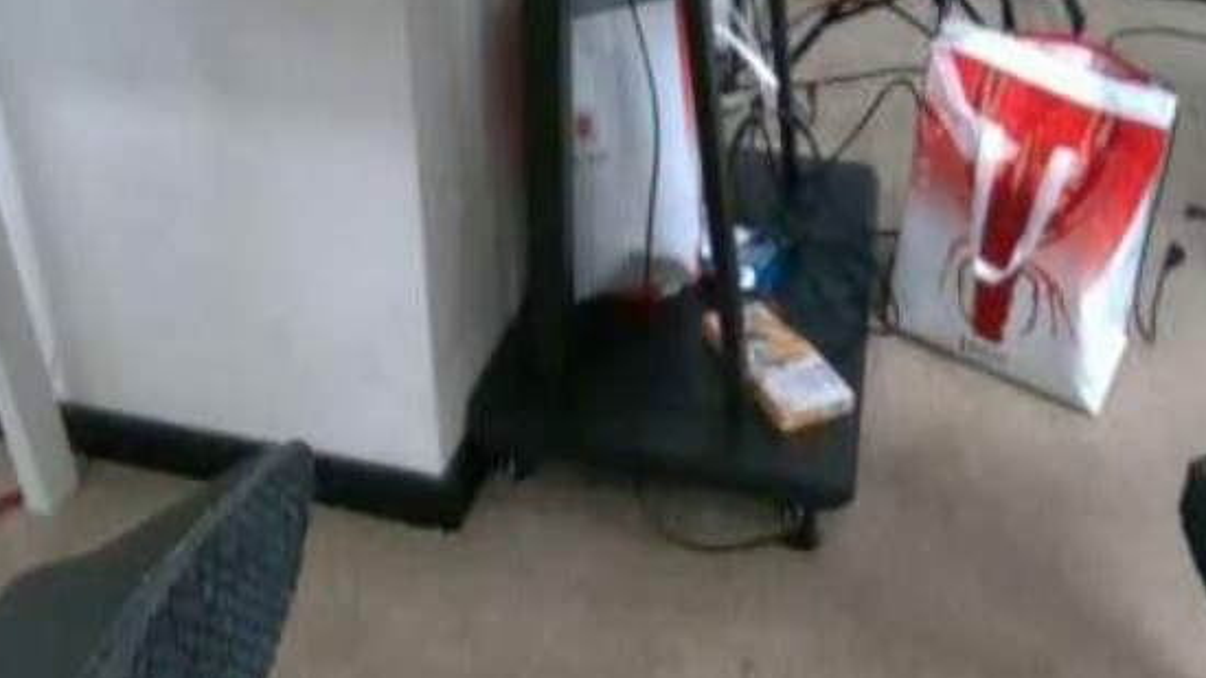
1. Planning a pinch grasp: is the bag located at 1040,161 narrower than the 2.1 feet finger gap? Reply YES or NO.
YES
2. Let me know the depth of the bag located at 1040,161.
approx. 4.1 feet
